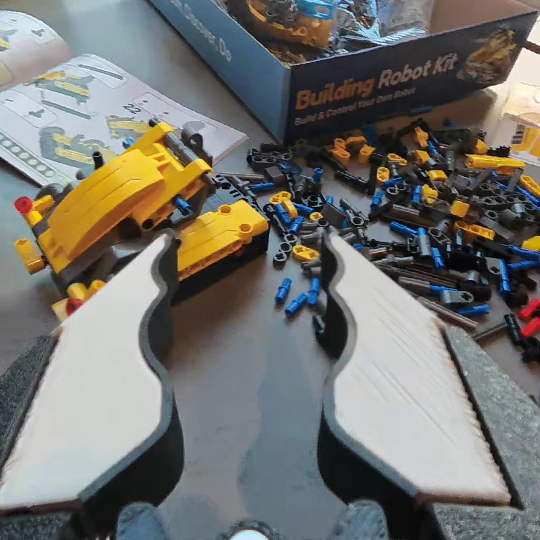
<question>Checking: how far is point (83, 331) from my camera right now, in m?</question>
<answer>0.09 meters.</answer>
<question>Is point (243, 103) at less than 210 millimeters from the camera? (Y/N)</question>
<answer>N.</answer>
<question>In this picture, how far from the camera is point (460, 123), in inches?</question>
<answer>14 inches.</answer>
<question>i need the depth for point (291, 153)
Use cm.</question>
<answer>30 centimeters.</answer>
